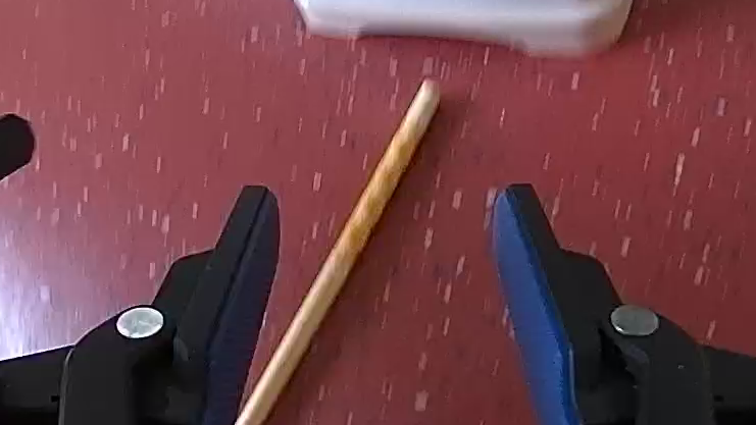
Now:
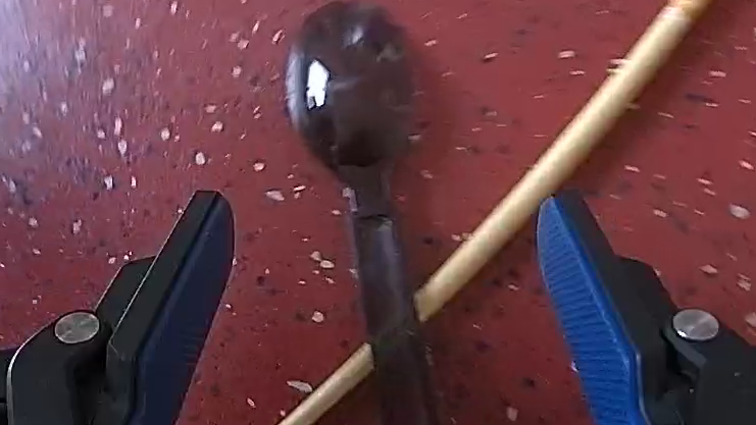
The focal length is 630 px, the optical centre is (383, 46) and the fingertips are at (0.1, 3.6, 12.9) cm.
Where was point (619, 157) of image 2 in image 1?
[309, 391]
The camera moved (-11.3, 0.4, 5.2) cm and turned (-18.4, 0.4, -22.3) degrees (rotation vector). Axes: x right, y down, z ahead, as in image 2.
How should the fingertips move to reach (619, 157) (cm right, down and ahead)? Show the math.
In image 1: (309, 391)
Lens distortion: too large to triangulate
Estimated depth: about 15.0 cm
Right of the camera: about 6.0 cm
Down from the camera: about 2.8 cm
Offset = (right, down, depth) - fingertips = (6.0, 2.8, 15.0) - (0.1, 3.6, 12.9) = (5.9, -0.8, 2.1) cm
Is that point where the fingertips would close? no
